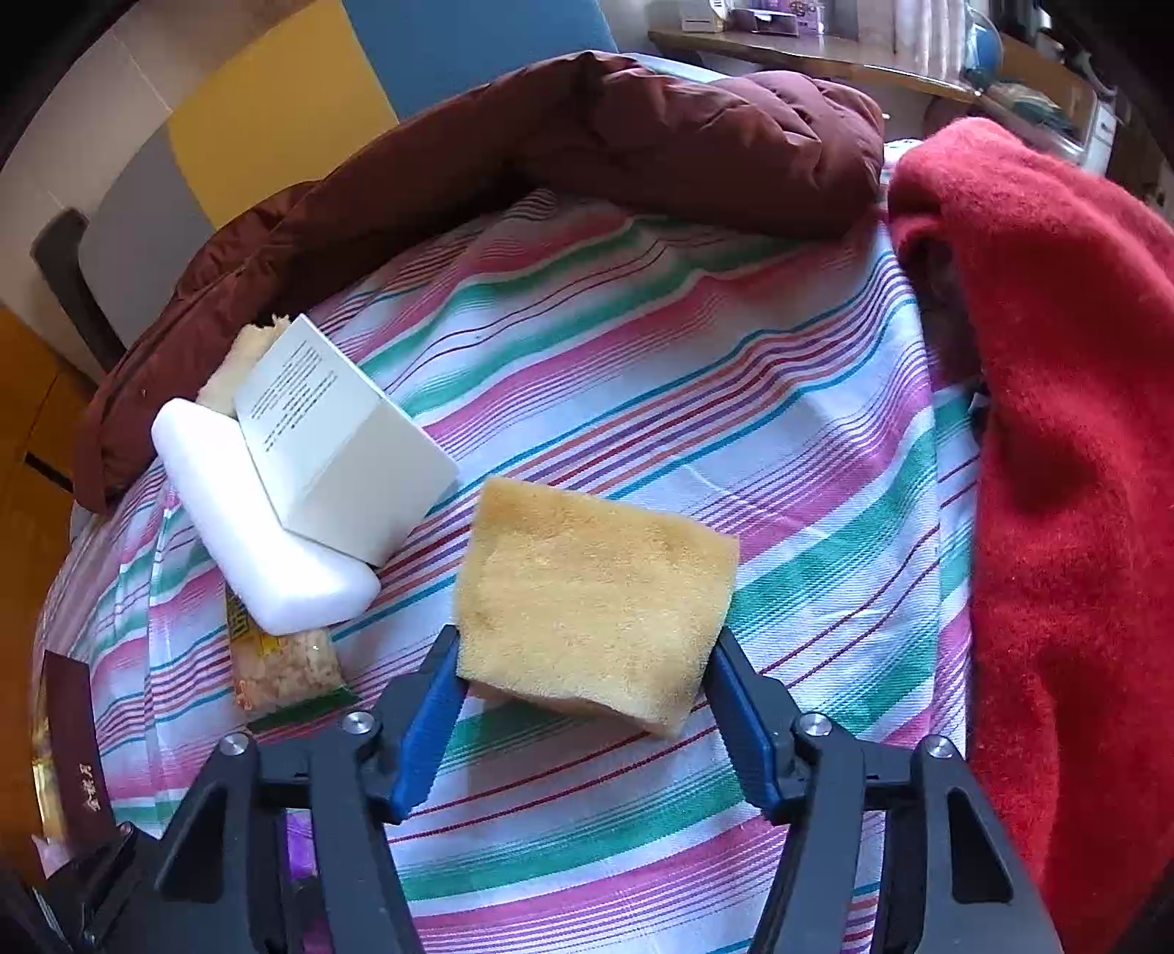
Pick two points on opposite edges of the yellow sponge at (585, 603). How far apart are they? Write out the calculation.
Real size ≈ 6.8 cm
Edge pixels: (460, 573), (716, 636)
Apparent size = √((716 - 460)² + (636 - 573)²) = 264 px
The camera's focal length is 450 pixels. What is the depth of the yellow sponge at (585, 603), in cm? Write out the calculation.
Depth = focal length · real size / apparent size = 450 · 6.8 / 264 = 11.6 cm
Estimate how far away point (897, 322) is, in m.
0.133
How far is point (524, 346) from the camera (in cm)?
18.6
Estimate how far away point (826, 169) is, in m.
0.131
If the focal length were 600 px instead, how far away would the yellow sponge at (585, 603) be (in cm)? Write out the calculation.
Depth = focal length · real size / apparent size = 600 · 6.8 / 264 = 15.5 cm
